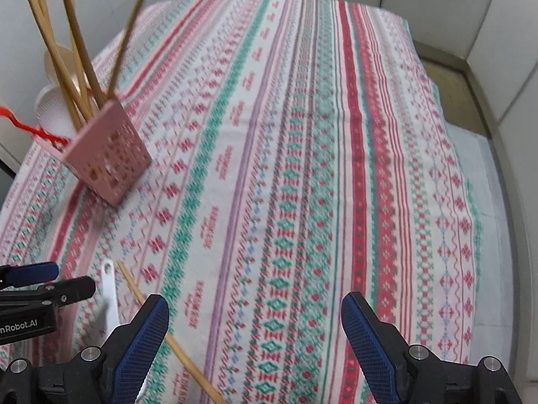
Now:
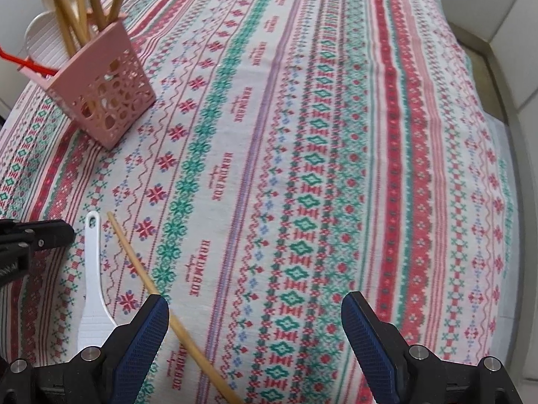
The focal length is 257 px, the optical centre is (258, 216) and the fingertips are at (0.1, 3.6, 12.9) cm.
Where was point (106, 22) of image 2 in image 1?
[104, 98]
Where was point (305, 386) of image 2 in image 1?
[291, 398]
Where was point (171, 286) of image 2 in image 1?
[173, 321]
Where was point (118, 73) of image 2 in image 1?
[118, 142]
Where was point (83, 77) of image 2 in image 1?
[90, 149]
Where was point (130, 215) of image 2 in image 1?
[136, 262]
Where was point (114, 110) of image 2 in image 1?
[117, 173]
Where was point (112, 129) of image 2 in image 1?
[116, 189]
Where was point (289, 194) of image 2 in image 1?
[267, 239]
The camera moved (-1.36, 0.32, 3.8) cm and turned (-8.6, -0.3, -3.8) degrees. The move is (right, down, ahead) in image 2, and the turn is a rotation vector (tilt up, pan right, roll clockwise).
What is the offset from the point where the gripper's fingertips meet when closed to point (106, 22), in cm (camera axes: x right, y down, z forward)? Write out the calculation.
Same point in image 1: (104, 98)
Lens distortion: too large to triangulate
Estimated depth ≈ 11.1 cm
Right of the camera ≈ -10.2 cm
Down from the camera ≈ -12.9 cm
Offset = (right, down, depth) − fingertips = (-10.2, -12.9, 11.1) − (0.1, 3.6, 12.9) = (-10.3, -16.5, -1.8) cm
Is that point where the fingertips would close? no
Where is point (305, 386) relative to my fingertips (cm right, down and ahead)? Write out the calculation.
Same point in image 1: (291, 398)
Lens distortion: too large to triangulate
Estimated depth ≈ 14.4 cm
Right of the camera ≈ 3.2 cm
Down from the camera ≈ 11.4 cm
Offset = (right, down, depth) − fingertips = (3.2, 11.4, 14.4) − (0.1, 3.6, 12.9) = (3.1, 7.8, 1.5) cm
Is that point where the fingertips would close? no
